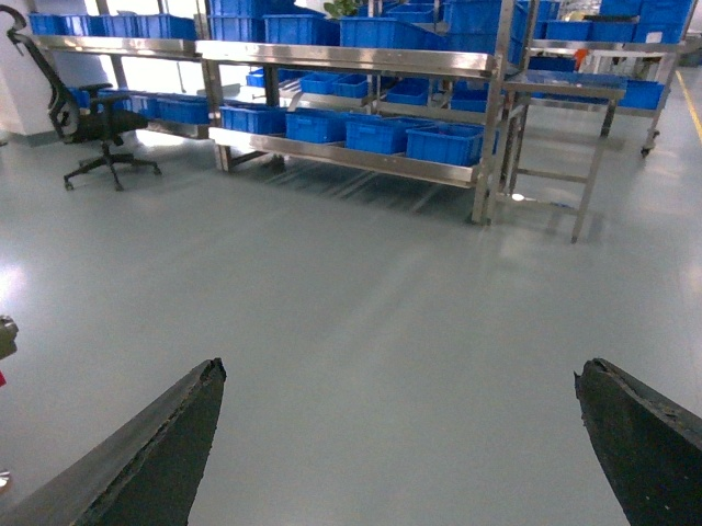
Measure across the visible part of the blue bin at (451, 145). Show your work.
Real size: about 39.9 cm
Edges: (408, 145), (482, 145)
Size in the image = 482 - 408 = 74 px
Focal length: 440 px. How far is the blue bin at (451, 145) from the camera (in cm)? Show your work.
Distance from the camera = focal length * real size / size in the image = 440 * 39.9 / 74 = 237.2 cm
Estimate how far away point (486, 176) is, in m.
2.368
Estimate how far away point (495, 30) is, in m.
2.338
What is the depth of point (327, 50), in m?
2.325
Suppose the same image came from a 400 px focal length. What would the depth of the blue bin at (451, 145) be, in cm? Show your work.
Distance from the camera = focal length * real size / size in the image = 400 * 39.9 / 74 = 215.7 cm
